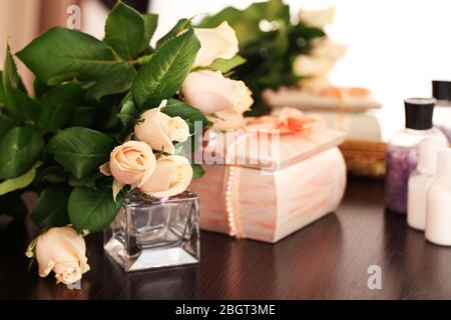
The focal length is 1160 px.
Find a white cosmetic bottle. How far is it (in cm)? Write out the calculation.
Location: (422, 182)
Edge pixels: (412, 227), (431, 139)
Apparent size = √((431 − 412)² + (227 − 139)²) = 90 px
True size ≈ 9.6 cm
Depth = focal length × true size / apparent size = 1160 × 9.6 / 90 = 123.7 cm
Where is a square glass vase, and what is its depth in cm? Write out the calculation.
Location: (154, 232)
Edge pixels: (103, 245), (198, 221)
Apparent size = √((198 − 103)² + (245 − 221)²) = 98 px
True size ≈ 9.8 cm
Depth = focal length × true size / apparent size = 1160 × 9.8 / 98 = 116.0 cm
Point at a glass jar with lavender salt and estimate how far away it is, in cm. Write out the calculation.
Location: (408, 150)
Edge pixels: (389, 208), (425, 98)
Apparent size = √((425 − 389)² + (208 − 98)²) = 116 px
True size ≈ 12.9 cm
Depth = focal length × true size / apparent size = 1160 × 12.9 / 116 = 129.0 cm
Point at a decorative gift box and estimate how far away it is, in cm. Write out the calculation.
Location: (271, 177)
Edge pixels: (200, 205), (339, 151)
Apparent size = √((339 − 200)² + (205 − 151)²) = 149 px
True size ≈ 15.8 cm
Depth = focal length × true size / apparent size = 1160 × 15.8 / 149 = 123.0 cm
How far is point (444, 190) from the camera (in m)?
1.179
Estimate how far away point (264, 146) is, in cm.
123.7
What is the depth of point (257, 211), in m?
1.209
